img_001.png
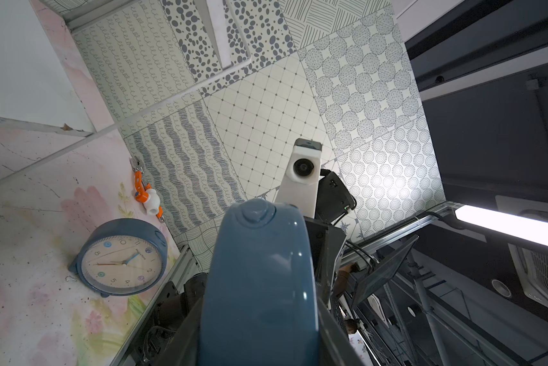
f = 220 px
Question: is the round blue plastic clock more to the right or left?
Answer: left

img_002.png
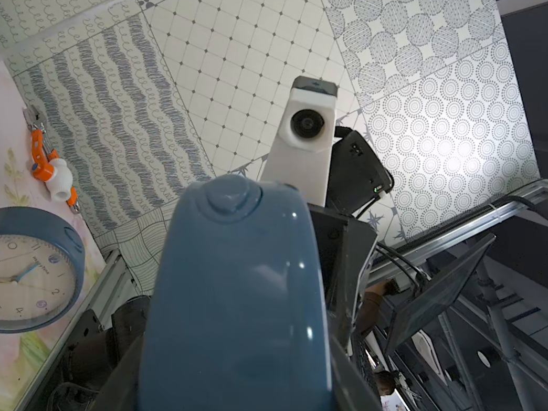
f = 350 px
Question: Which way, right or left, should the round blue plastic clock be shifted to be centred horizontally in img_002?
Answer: right

